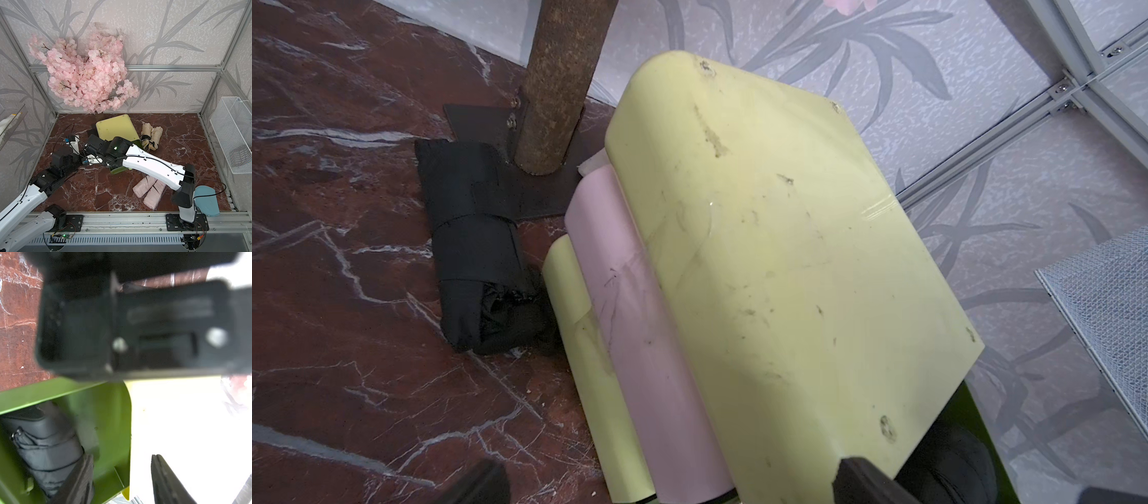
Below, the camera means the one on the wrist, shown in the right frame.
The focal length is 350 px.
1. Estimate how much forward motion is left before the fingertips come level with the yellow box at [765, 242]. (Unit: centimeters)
Roughly 6.7 cm ahead of the tips.
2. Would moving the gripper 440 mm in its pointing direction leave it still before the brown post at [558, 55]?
nope
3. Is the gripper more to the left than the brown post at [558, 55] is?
nope
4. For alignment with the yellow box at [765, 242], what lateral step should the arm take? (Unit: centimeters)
I'd say 3.8 cm to the right.
